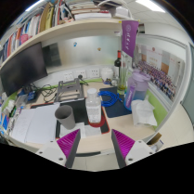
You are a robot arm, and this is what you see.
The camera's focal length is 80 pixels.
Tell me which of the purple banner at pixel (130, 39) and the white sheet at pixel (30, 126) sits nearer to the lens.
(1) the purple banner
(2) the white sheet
1
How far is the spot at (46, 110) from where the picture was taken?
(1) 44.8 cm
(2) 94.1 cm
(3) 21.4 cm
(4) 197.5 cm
1
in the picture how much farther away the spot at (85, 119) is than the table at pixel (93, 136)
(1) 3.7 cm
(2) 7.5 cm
2
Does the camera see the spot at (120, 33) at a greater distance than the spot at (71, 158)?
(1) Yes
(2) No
1
